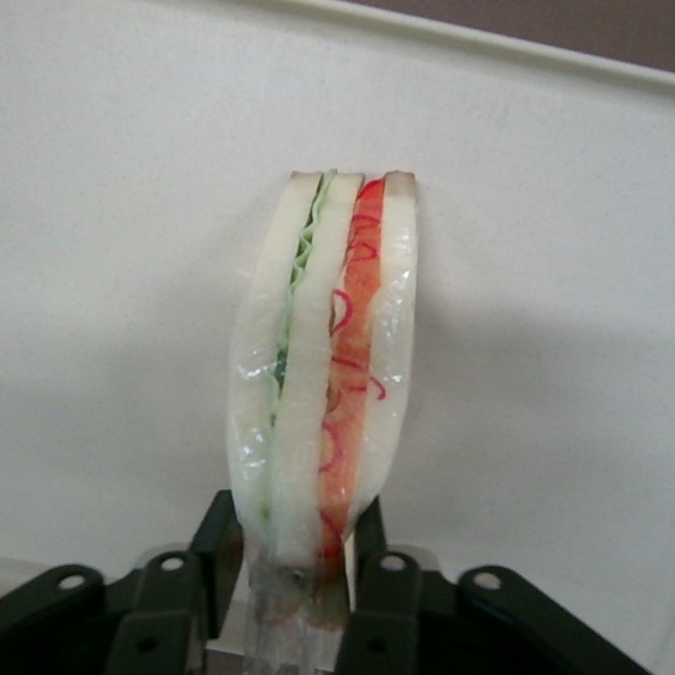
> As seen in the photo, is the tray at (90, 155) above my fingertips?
Yes
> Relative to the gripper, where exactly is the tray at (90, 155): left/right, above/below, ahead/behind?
Left 8.1cm / up 11.5cm / forward 6.1cm
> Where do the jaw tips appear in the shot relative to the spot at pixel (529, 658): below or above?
Above
